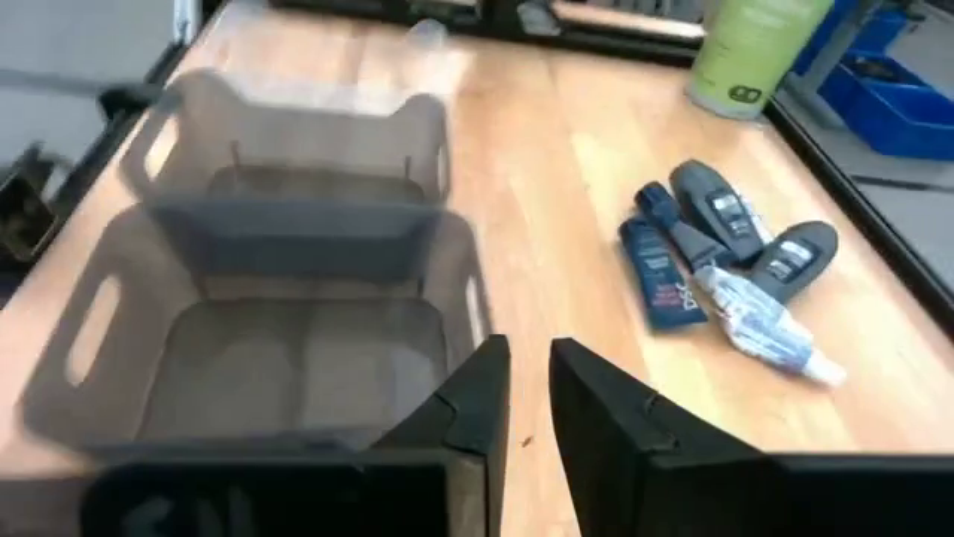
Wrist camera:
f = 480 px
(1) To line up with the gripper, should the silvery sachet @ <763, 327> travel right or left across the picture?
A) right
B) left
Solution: B)
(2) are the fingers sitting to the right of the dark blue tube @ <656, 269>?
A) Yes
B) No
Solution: B)
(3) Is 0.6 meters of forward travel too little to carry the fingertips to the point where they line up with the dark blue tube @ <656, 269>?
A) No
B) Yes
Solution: A)
